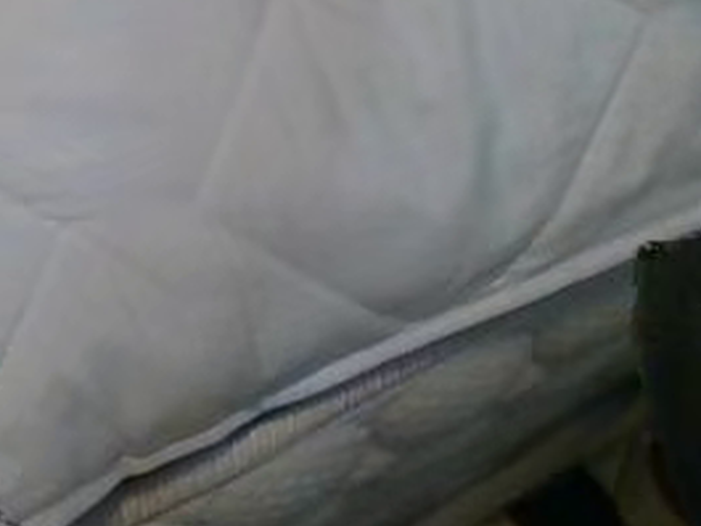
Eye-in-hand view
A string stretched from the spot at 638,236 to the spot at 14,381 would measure 7.9 in.
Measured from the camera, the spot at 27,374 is 11.5 in away.
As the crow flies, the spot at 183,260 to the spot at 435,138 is 3.3 in.
